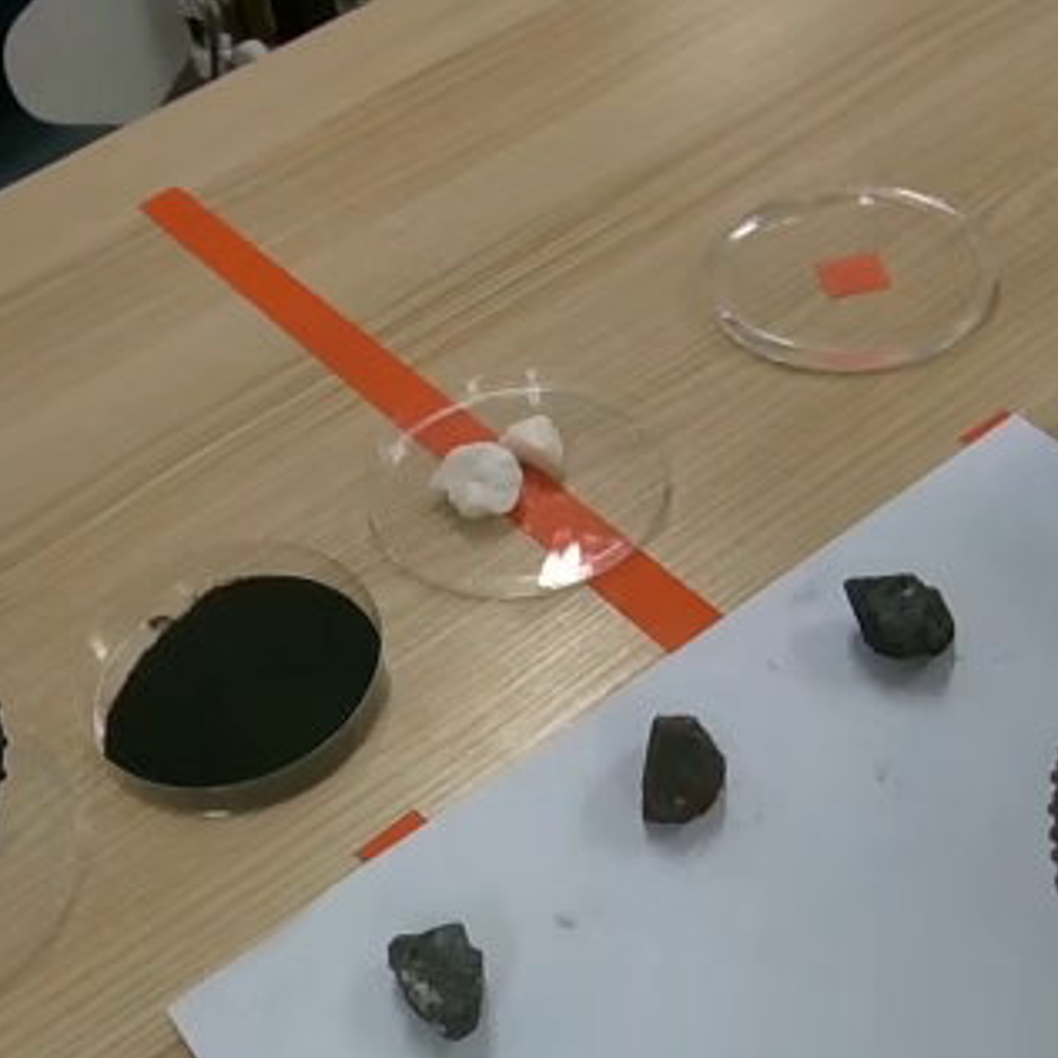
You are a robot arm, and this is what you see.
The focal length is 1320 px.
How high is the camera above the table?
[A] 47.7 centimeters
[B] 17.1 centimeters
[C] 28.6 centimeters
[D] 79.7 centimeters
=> C
